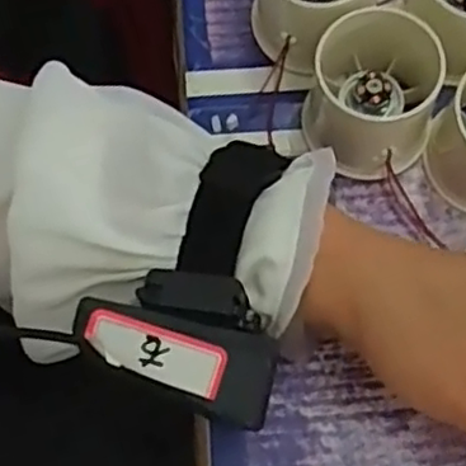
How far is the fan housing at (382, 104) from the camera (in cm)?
34.2
